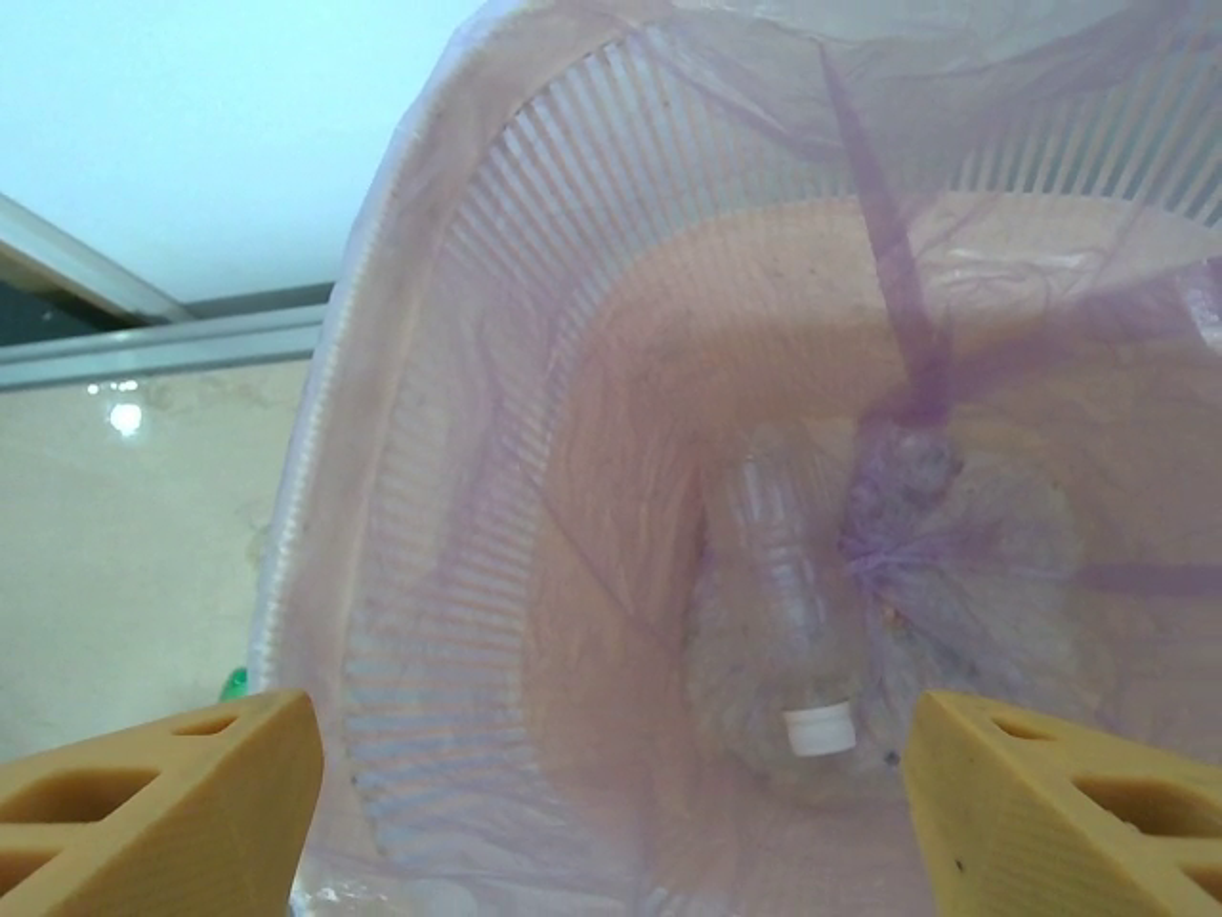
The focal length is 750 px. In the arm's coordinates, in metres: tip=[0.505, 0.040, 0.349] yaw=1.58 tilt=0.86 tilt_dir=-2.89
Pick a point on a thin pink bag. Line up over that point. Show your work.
Thin pink bag: at (955, 554)
Going straight down, the gripper lands at: (785, 736)
Gap right in the image ≈ 0.094 m
Gap up in the image ≈ 0.087 m
Image right, in the arm's axes = (cos(yaw), sin(yaw)) = (cos(1.58), sin(1.58)) = (-0.009, 1.000)
Image up, in the arm's axes = (-sin(yaw), cos(yaw)) = (-1.000, -0.009)
Move = gap right · image right + gap up · image up = 0.094 · (-0.009, 1.000) + 0.087 · (-1.000, -0.009) = (-0.088, 0.093) m
Goal = tip + move = (0.505, 0.040) + (-0.088, 0.093) = (0.417, 0.133) m
Length of the move = √((-0.088)² + 0.093²) = 0.128 m
Lined up to begin with (within 0.02 m)? 0.128 ≥ 0.02, so no
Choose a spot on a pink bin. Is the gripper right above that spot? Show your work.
Pink bin: at (411, 440)
Going straight down, the gripper lands at: (785, 736)
Gap right in the image ≈ -0.066 m
Gap up in the image ≈ 0.066 m
Image right, in the arm's axes = (cos(yaw), sin(yaw)) = (cos(1.58), sin(1.58)) = (-0.009, 1.000)
Image up, in the arm's axes = (-sin(yaw), cos(yaw)) = (-1.000, -0.009)
Move = gap right · image right + gap up · image up = -0.066 · (-0.009, 1.000) + 0.066 · (-1.000, -0.009) = (-0.065, -0.067) m
Goal = tip + move = (0.505, 0.040) + (-0.065, -0.067) = (0.440, -0.027) m
Length of the move = √((-0.065)² + (-0.067)²) = 0.093 m
Lined up (within 0.02 m)? 0.093 ≥ 0.02, so no
